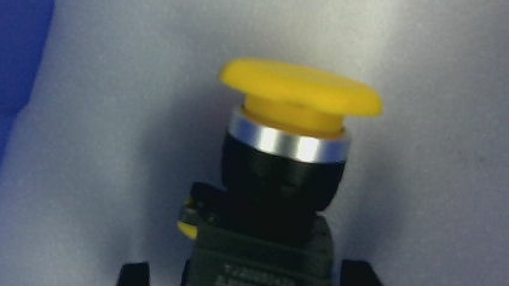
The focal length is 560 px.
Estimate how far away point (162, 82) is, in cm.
15.9
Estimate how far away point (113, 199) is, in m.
0.163
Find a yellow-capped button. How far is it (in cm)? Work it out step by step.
Pixel: (293, 98)
Edges: (221, 80), (363, 115)
Size in the image = √((363 - 221)² + (115 - 80)²) = 146 px
Physical size ≈ 3.2 cm
Distance = focal length × physical size / size in the image = 560 × 3.2 / 146 = 12.3 cm
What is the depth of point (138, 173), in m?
0.162
